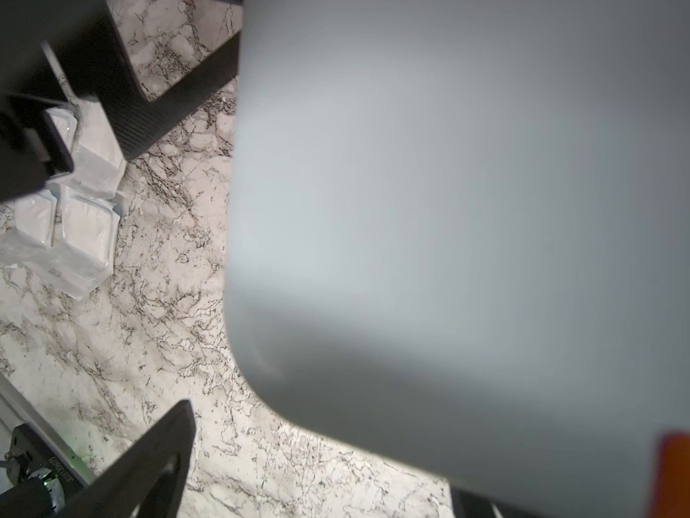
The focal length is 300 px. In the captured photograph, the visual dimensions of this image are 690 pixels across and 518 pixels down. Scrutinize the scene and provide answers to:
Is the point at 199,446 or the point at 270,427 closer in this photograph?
the point at 270,427

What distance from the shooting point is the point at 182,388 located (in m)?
0.264

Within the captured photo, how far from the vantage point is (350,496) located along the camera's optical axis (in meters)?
0.213

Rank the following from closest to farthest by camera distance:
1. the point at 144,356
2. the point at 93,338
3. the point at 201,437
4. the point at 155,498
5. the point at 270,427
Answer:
the point at 155,498 → the point at 270,427 → the point at 201,437 → the point at 144,356 → the point at 93,338

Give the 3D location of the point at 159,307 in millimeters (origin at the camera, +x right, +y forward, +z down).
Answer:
(-184, 275, 45)

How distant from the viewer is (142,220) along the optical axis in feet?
0.932

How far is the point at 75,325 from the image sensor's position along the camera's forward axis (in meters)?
0.316

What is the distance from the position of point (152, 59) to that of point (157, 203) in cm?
14.3

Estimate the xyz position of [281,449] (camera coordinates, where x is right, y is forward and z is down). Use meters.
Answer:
(-0.051, 0.231, 0.139)

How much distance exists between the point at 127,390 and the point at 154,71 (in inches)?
12.19

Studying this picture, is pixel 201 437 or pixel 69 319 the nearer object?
pixel 201 437

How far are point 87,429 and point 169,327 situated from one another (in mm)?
173

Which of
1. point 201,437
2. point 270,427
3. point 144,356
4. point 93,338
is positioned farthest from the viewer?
point 93,338

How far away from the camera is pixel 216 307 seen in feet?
0.829

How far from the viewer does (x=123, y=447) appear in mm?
289

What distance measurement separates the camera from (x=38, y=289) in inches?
13.46

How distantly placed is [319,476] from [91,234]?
333 millimetres

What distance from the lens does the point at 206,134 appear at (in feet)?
0.855

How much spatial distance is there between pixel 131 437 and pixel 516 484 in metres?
0.356

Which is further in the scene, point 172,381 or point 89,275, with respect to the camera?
point 89,275

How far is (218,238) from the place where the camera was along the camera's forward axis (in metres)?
0.254

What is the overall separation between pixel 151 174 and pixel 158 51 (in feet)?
0.396

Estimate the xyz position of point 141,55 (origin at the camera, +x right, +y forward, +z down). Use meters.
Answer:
(-0.218, 0.290, -0.203)
